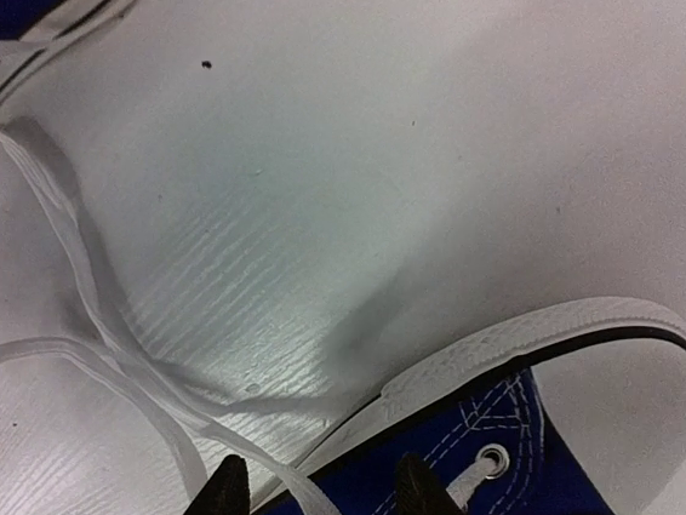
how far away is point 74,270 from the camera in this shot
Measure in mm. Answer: 156 mm
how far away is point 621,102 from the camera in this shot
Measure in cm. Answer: 12.6 cm
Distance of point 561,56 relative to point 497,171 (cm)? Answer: 5.5 cm
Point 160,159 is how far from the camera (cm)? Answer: 15.0 cm
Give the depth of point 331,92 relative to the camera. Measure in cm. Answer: 14.1 cm
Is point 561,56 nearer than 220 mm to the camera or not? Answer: Yes
